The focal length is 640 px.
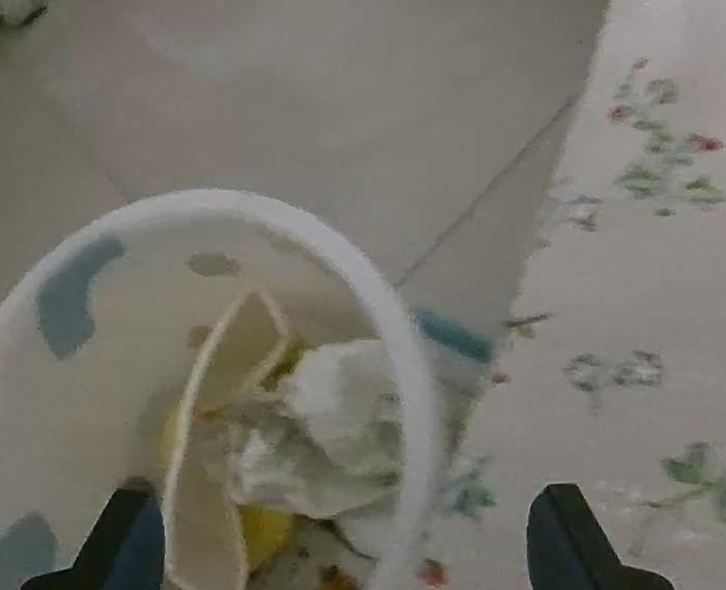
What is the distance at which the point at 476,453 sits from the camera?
156 mm

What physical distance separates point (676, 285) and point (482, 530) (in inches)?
2.89

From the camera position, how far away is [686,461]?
136 millimetres

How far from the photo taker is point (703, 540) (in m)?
0.129

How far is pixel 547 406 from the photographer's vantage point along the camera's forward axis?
15.3 cm

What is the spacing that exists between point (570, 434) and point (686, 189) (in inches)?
2.62

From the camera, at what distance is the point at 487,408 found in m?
0.158

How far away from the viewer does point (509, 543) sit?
0.147 m

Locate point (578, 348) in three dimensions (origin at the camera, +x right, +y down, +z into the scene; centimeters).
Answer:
(5.1, 1.3, 15.3)

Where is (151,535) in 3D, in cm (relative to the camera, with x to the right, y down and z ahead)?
(-3.4, 3.9, 10.2)

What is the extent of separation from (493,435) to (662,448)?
0.132ft

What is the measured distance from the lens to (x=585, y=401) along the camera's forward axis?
0.490 feet

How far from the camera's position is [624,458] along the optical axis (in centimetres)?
14.2

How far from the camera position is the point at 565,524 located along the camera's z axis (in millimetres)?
96

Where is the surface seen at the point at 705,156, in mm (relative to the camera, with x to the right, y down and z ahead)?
(86, -34, 152)
